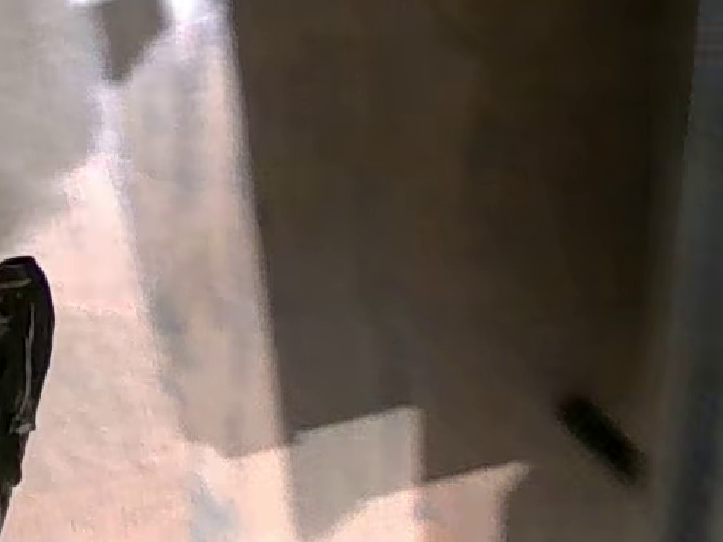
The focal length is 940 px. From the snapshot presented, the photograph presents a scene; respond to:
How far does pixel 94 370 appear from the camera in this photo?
0.445 meters

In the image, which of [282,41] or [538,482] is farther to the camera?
[538,482]

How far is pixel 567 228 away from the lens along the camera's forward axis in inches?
19.18

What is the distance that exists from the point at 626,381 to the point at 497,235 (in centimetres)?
13.1

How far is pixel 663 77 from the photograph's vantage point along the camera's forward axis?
46.7 centimetres

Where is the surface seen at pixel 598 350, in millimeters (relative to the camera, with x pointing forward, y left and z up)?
(524, -131, -45)

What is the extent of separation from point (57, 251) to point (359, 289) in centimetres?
14.5

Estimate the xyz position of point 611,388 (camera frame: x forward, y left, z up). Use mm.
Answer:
(538, -142, -68)

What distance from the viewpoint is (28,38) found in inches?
15.02

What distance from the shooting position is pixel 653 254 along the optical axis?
50.7 cm

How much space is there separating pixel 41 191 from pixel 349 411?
19.3 centimetres

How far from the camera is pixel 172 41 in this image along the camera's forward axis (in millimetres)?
398

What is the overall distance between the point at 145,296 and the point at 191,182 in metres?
0.059

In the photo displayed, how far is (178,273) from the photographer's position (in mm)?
438

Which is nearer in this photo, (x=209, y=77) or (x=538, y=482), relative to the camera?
(x=209, y=77)

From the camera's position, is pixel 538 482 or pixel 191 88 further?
pixel 538 482

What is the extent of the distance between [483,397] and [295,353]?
0.372 ft

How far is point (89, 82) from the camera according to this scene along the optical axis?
39.4 centimetres

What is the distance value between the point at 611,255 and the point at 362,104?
16.3 centimetres

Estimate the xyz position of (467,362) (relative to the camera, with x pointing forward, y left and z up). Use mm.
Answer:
(503, -56, -50)

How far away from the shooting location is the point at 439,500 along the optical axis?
1.762ft
